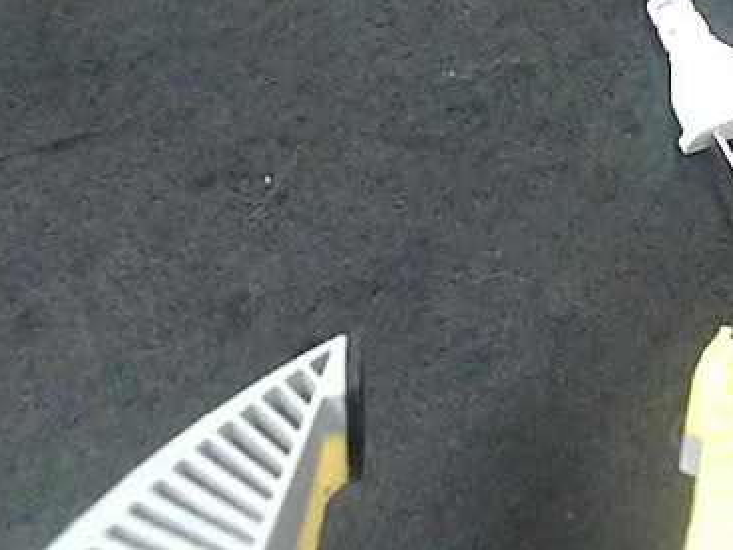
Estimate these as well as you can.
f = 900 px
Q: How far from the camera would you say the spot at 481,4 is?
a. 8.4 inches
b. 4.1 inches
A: a
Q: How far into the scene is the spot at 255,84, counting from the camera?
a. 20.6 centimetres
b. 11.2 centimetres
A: a
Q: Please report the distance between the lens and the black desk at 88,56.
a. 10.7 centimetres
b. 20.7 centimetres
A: b
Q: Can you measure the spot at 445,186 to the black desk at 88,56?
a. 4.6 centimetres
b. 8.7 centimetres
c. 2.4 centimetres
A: b
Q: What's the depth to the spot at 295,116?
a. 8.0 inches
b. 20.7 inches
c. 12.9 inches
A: a
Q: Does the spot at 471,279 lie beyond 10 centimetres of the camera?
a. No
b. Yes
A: b
